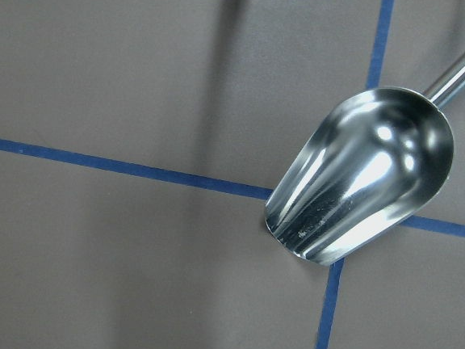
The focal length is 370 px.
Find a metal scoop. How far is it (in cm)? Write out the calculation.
Pixel: (376, 161)
Endpoints: (268, 226), (444, 116)
Size in the image = sqrt((444 - 268)**2 + (226 - 116)**2) = 208 px
Physical size ~ 14.9 cm
Depth = focal length * physical size / size in the image = 370 * 14.9 / 208 = 26.5 cm
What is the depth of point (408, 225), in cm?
30.8
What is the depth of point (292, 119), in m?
0.316
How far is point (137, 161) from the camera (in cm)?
32.5
